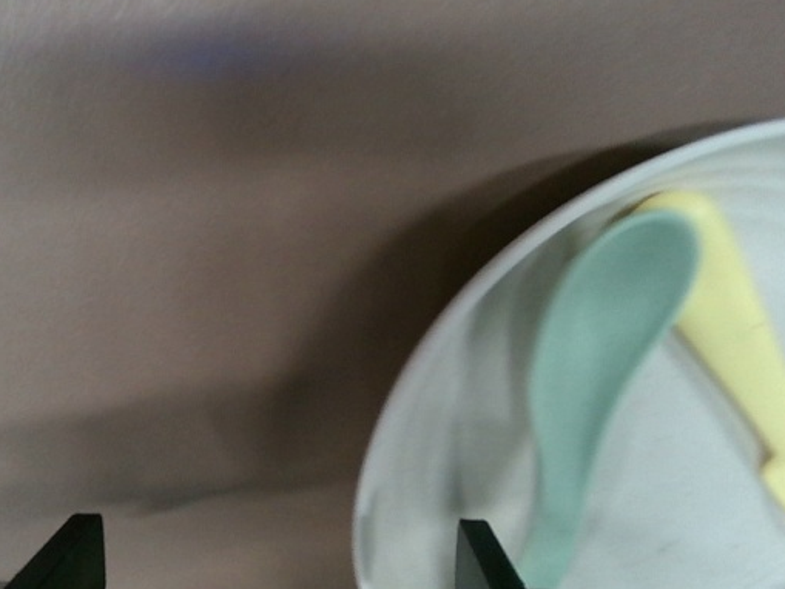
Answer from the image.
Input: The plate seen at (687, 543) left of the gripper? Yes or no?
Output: no
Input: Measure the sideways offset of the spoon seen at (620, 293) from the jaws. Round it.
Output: It's 9 centimetres right.
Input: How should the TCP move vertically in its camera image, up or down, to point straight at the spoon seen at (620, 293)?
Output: In the picture, up.
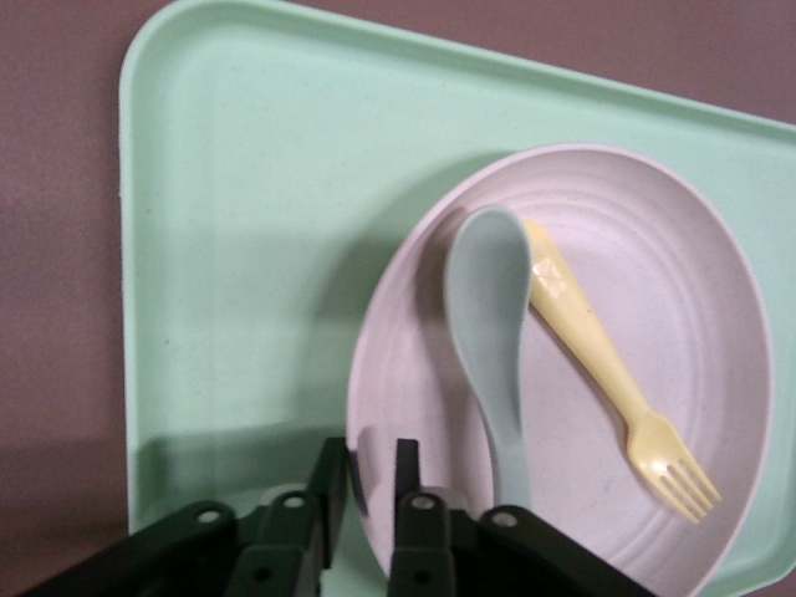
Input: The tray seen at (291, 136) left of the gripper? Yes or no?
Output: yes
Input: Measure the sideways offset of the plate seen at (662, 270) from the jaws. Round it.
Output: It's 13 centimetres right.
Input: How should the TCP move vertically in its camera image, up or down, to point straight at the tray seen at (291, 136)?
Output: In the picture, up.
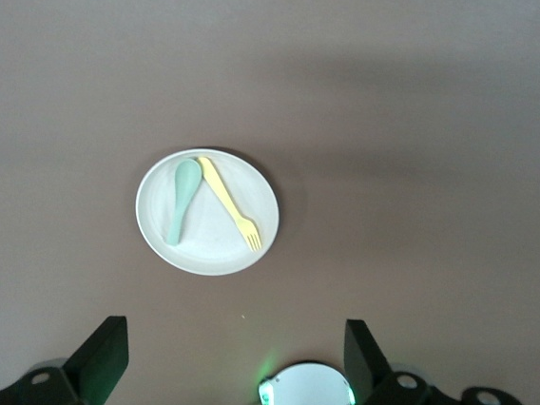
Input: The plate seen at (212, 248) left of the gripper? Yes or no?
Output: yes
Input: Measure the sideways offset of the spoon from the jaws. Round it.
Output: It's 9 centimetres left.
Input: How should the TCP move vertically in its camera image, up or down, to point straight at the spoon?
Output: In the picture, up.
